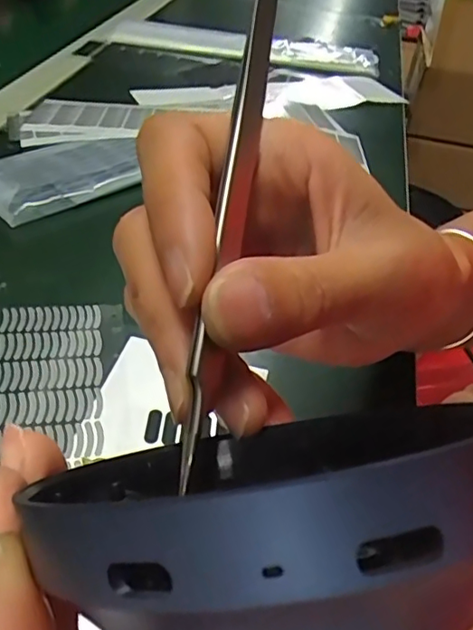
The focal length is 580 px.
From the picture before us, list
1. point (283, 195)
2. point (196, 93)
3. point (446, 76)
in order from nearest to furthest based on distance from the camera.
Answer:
1. point (283, 195)
2. point (196, 93)
3. point (446, 76)

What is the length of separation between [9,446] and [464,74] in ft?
4.31

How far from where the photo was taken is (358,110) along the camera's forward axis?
2.048 ft

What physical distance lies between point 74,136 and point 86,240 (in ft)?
0.39

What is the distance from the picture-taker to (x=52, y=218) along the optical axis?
0.40m

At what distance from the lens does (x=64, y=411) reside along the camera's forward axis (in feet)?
0.91

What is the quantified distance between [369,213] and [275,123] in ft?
0.13

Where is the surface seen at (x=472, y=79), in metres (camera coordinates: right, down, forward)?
(0.487, -0.484, 1.213)

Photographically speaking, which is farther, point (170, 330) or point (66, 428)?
point (66, 428)

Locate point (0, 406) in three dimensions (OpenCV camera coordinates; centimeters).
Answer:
(-11.3, 4.4, 27.4)

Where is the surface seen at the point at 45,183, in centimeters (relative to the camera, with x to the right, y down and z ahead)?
(-13.5, -9.3, 41.1)

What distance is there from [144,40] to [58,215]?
0.39 meters

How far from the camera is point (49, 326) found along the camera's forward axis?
31.9 cm

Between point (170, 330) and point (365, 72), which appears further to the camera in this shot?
point (365, 72)

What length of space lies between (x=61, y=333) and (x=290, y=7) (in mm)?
2087

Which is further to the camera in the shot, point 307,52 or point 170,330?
point 307,52

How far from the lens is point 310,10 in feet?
7.24

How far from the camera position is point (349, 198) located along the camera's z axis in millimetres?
173

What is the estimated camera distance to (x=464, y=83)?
1.21 meters

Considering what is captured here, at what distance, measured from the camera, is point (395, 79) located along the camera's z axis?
740mm

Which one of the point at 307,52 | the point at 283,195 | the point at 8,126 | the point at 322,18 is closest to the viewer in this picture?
the point at 283,195

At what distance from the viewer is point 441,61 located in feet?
3.95

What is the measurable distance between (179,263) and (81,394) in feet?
0.57
